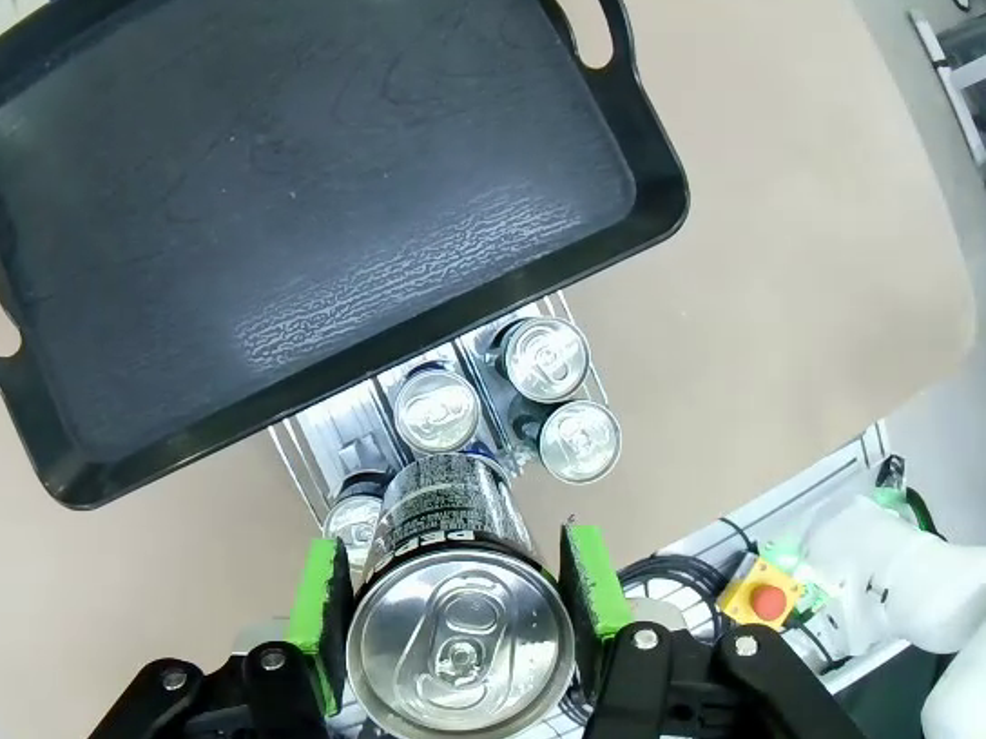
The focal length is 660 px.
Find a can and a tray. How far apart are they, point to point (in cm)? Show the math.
Can: at (435, 406), depth: about 38.6 cm
Tray: at (251, 172), depth: about 33.4 cm
Difference in the image plane: about 16.2 cm
Depth difference = 38.6 - 33.4 = 5.2 cm
Distance = sqrt(difference in the image plane^2 + depth difference^2) = sqrt(16.2^2 + 5.2^2) = 17.0 cm
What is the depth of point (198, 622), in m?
0.549
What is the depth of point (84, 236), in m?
0.337
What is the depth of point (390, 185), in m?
0.336
